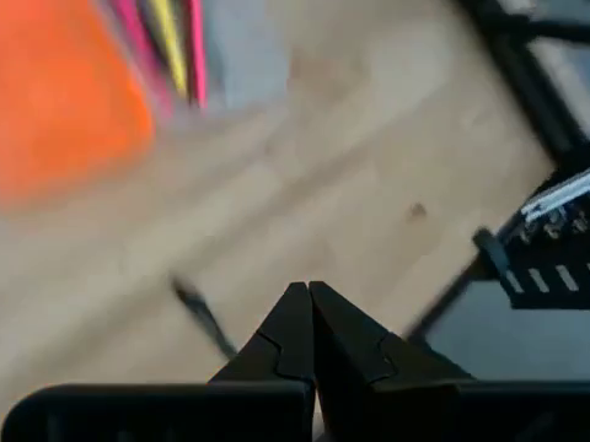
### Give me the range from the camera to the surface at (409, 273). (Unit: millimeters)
439 millimeters

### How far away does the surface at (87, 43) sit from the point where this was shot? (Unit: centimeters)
32.8 centimeters

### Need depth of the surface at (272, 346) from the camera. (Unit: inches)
2.7 inches

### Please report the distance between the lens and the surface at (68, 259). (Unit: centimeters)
29.2 centimeters

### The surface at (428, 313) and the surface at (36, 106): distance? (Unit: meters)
0.420 meters

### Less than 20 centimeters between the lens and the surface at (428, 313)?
no

